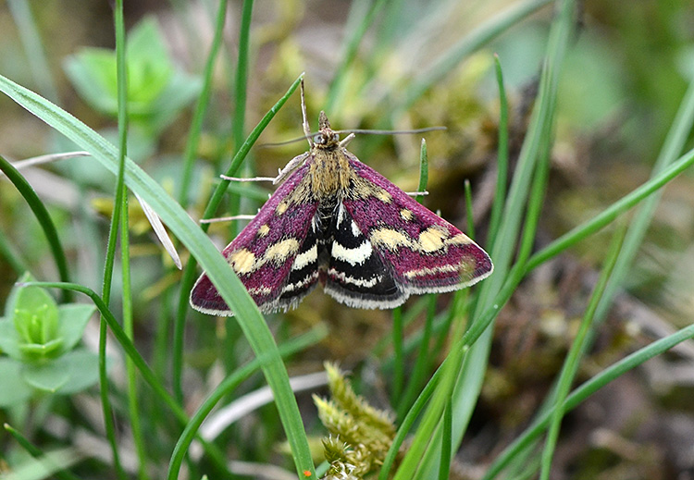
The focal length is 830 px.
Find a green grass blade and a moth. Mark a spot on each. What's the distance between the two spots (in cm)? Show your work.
Green grass blade: pixel (209, 215), depth ≈ 3.7 cm
Moth: pixel (342, 239), depth ≈ 4.2 cm
Gap across the image ≈ 0.6 cm
Depth gap = 4.2 - 3.7 = 0.5 cm
Straight-line distance = sqrt(gap across the image^2 + depth gap^2) = sqrt(0.6^2 + 0.5^2) = 0.8 cm
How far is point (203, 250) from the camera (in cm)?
3.3
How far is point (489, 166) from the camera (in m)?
0.06
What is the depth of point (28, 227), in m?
0.06
